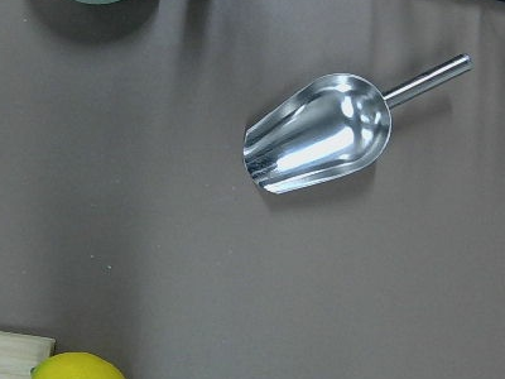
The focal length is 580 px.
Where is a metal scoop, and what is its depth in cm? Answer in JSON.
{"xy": [330, 130], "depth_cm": 57.6}
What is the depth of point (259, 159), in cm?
57.9
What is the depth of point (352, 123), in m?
0.578
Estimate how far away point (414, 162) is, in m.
0.607
